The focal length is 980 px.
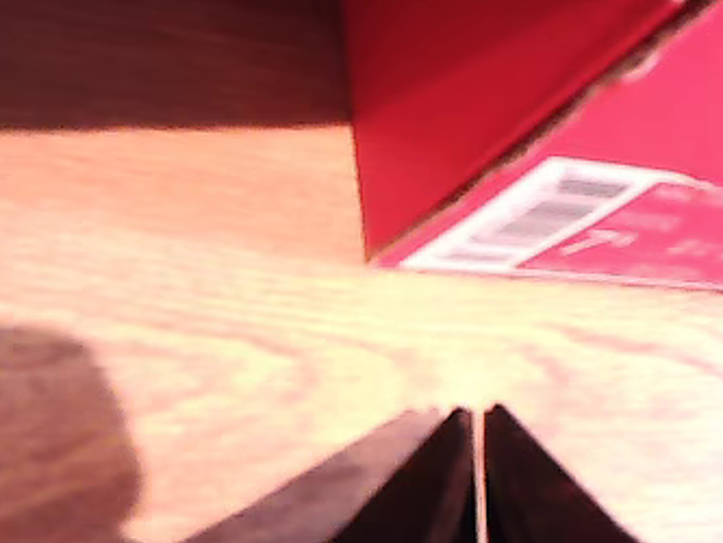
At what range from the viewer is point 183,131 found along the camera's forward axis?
5.86 inches

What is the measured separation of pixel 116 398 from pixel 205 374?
0.49 inches

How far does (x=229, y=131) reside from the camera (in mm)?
153

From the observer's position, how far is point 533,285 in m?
0.170

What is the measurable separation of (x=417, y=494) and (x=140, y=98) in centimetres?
7.6

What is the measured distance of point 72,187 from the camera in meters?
0.138

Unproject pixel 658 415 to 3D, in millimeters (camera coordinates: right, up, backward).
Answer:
(54, -26, -176)

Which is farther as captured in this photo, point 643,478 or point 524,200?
point 643,478

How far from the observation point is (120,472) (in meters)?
0.128

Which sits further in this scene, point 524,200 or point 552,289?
point 552,289

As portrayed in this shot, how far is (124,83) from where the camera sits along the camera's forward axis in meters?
0.147

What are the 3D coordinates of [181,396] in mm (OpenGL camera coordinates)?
(-24, -17, -135)

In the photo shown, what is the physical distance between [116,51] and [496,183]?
2.55 inches

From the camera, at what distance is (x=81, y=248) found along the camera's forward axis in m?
0.136

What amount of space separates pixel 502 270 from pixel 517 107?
5.2 centimetres

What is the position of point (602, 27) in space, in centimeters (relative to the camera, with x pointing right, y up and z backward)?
(2.4, 2.4, -9.5)

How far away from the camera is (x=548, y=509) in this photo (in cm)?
9.9

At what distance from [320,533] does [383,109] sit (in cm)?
6.1

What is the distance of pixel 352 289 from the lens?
153 millimetres

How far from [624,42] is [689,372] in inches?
4.24

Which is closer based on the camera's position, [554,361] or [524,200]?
[524,200]
